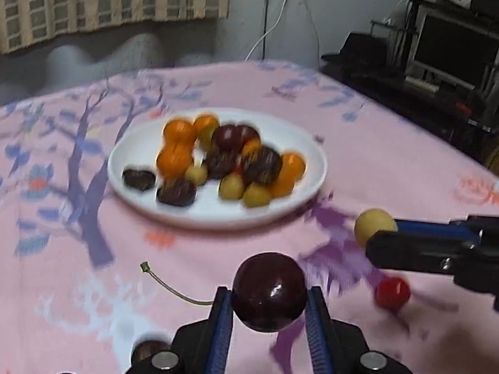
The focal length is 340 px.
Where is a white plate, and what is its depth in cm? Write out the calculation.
Location: (140, 147)
Edge pixels: (107, 164), (326, 173)
Apparent size = sqrt((326 - 107)**2 + (173 - 164)**2) = 219 px
Real size ~ 25.0 cm
Depth = focal length * real size / apparent size = 340 * 25.0 / 219 = 38.8 cm
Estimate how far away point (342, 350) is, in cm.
8.6
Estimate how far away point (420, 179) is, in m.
0.436
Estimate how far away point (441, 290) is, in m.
0.289
